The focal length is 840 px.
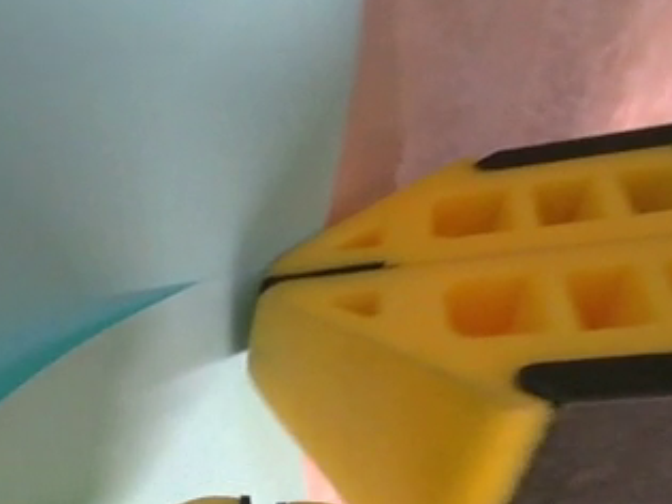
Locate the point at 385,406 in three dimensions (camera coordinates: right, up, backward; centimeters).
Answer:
(0.5, -1.7, -9.4)

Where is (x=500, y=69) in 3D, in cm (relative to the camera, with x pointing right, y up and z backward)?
(2.8, 3.1, -14.6)

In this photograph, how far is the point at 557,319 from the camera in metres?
0.092

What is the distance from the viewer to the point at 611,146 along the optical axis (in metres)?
0.119

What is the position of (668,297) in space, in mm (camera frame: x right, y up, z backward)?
(35, -5, -92)

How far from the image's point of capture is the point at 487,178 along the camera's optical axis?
0.117 m

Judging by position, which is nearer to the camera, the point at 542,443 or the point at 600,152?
the point at 542,443

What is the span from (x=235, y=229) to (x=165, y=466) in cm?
3.3

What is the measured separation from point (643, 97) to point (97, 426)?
0.163 metres

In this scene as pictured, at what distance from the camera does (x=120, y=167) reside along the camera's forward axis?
8.6cm

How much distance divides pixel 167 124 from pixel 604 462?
56 millimetres

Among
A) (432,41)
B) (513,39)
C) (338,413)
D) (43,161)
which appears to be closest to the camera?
(43,161)

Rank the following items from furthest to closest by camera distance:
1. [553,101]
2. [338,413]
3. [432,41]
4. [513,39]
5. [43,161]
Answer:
[553,101] → [513,39] → [432,41] → [338,413] → [43,161]

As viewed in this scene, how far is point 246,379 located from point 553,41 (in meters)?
0.088

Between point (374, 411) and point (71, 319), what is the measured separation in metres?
0.035

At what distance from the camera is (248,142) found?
0.100 metres

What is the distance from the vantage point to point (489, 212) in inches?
4.55

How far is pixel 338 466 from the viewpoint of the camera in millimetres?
102

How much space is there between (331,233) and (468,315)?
0.022 m

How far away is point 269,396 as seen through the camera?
109mm

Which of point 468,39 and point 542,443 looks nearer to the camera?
point 542,443

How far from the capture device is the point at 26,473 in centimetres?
9.0

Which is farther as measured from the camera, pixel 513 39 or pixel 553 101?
pixel 553 101
